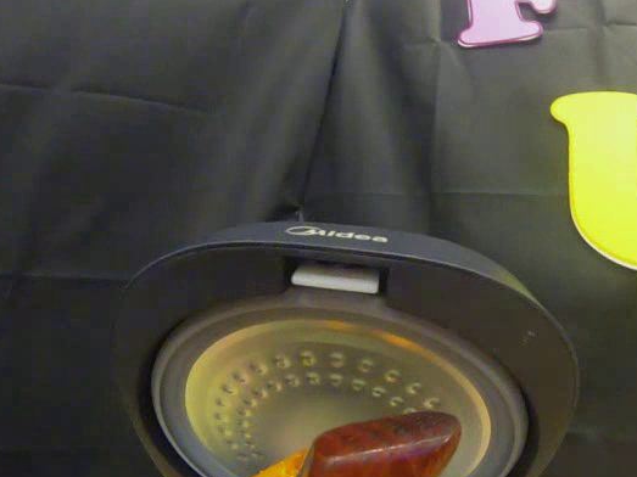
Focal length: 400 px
the spot at (194, 257)/the spot at (383, 388) closer to camera - the spot at (194, 257)
the spot at (106, 97) depth beyond the spot at (515, 433) - 60.0 cm
the spot at (189, 286) observed depth - 14.3 cm
camera depth of the spot at (227, 340) - 15.9 cm
depth reading for the spot at (515, 469) - 13.9 cm
